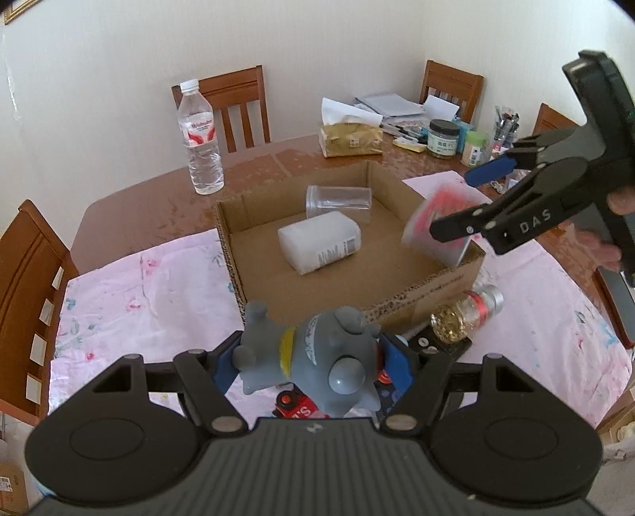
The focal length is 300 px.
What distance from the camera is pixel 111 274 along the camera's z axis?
0.384m

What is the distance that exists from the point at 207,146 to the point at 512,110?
0.625 m

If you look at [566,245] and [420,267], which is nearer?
[420,267]

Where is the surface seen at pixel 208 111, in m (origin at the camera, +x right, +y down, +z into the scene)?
(-0.184, -0.271, 0.442)

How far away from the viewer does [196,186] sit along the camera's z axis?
1.711 feet

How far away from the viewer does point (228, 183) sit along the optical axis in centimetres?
55.6

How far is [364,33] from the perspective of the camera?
109.5 centimetres

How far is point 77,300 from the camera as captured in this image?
351 millimetres

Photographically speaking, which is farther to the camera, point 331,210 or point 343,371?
point 331,210

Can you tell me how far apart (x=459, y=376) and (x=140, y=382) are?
10.1cm

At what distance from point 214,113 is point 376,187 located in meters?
0.973

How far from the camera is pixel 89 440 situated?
0.042 m

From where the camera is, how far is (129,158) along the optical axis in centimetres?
107.0

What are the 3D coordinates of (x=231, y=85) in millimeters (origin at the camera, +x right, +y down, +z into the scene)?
(-345, -751, 1028)

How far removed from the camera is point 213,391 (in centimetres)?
7.3

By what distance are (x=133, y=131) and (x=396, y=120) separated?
1.144m

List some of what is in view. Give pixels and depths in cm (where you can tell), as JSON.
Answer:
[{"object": "open cardboard box", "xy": [433, 284], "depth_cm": 25.8}, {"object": "clear plastic cup", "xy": [338, 197]}, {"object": "red toy", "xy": [296, 405], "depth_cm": 23.3}, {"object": "glitter jar", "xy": [466, 314], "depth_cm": 25.6}, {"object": "white plastic bottle", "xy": [320, 241], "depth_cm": 33.5}, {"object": "water bottle", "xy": [201, 139]}]

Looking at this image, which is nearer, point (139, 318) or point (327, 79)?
point (139, 318)
